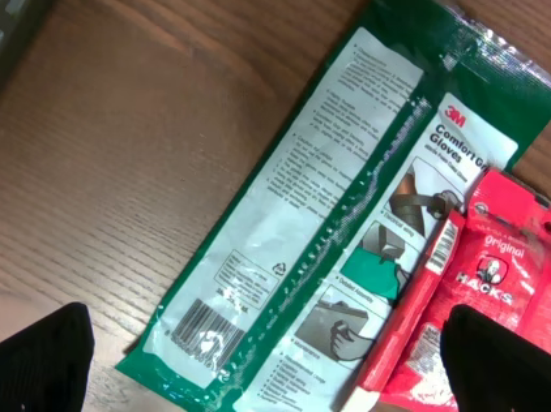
[request] How far am I from the packet seen at (x=427, y=106), measured at the fingertips, in cm?
[reply] 21.2
